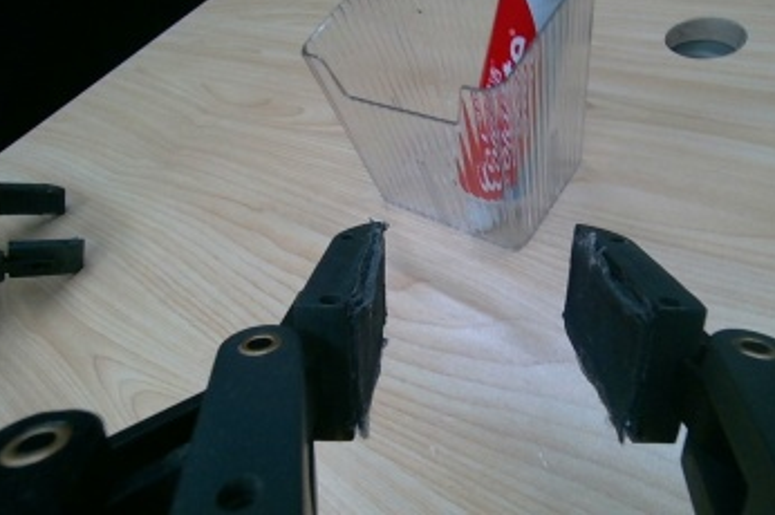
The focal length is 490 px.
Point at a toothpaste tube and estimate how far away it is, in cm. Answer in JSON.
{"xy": [496, 148], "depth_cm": 19.7}
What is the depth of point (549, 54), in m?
0.194
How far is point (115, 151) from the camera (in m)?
0.421
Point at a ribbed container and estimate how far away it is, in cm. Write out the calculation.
Pixel: (395, 50)
Endpoints: (337, 113), (583, 113)
Apparent size = 583 - 337 = 246 px
Real size: about 12.4 cm
Depth = focal length * real size / apparent size = 490 * 12.4 / 246 = 24.7 cm
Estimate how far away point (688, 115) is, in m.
0.289
